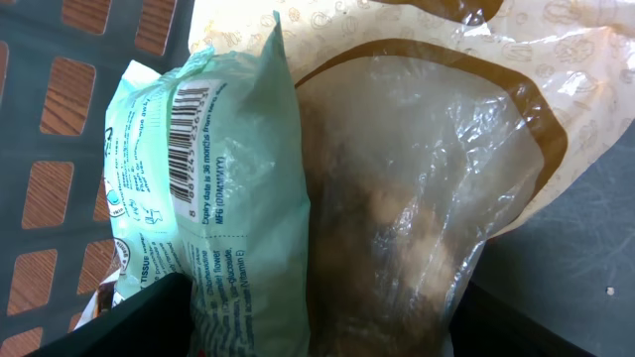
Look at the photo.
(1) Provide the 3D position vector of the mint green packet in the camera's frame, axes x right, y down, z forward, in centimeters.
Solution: (-2.3, -0.1, 6.5)
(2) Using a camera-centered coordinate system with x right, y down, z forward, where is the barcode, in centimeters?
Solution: (-2.7, -1.7, 6.8)
